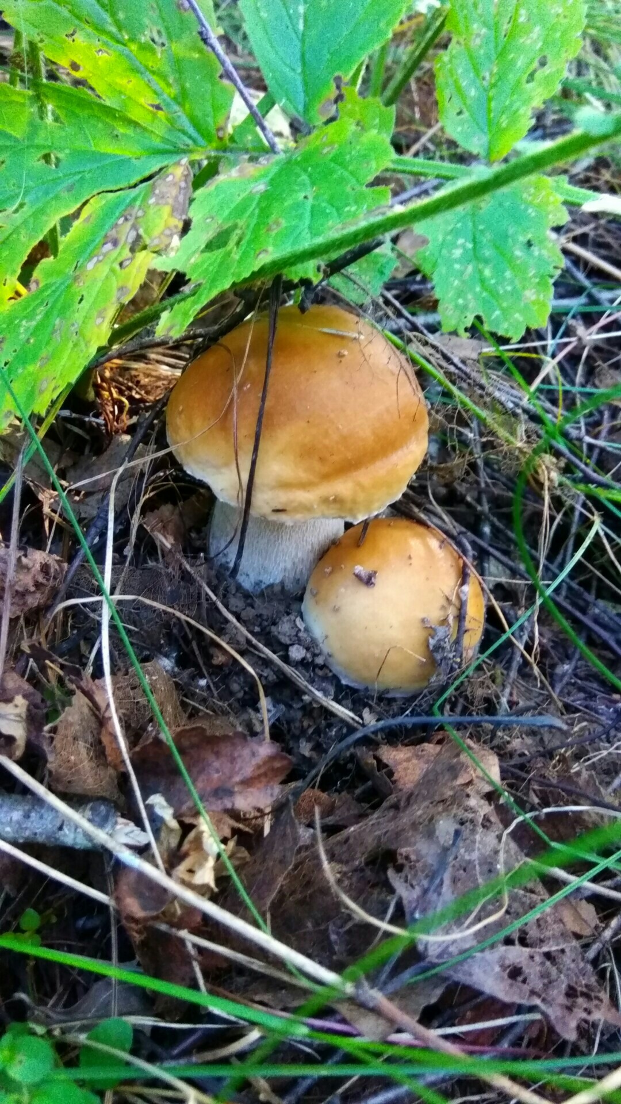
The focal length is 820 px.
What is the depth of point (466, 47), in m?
0.196
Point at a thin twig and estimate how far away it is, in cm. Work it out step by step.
Location: (260, 424)
Opposite edges: (236, 577), (280, 276)
Apparent size = √((280 - 236)² + (577 - 276)²) = 304 px
Actual size ≈ 8.2 cm
Depth = focal length · actual size / apparent size = 820 · 8.2 / 304 = 22.1 cm
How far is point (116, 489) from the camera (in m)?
0.265
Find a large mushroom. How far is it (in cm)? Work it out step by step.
Location: (302, 436)
Opposite edges: (229, 568), (359, 319)
Apparent size = √((359 - 229)² + (568 - 319)²) = 281 px
Actual size ≈ 7.8 cm
Depth = focal length · actual size / apparent size = 820 · 7.8 / 281 = 22.8 cm
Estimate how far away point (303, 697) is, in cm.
24.5
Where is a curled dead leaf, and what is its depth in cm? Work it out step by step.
Location: (429, 880)
Opposite edges: (336, 834), (618, 1012)
Apparent size = √((618 - 336)² + (1012 - 834)²) = 333 px
Actual size ≈ 7.8 cm
Depth = focal length · actual size / apparent size = 820 · 7.8 / 333 = 19.2 cm
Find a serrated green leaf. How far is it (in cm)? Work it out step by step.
Location: (278, 207)
Opposite edges: (158, 329), (383, 119)
Apparent size = √((383 - 158)² + (329 - 119)²) = 308 px
Actual size ≈ 6.7 cm
Depth = focal length · actual size / apparent size = 820 · 6.7 / 308 = 17.8 cm
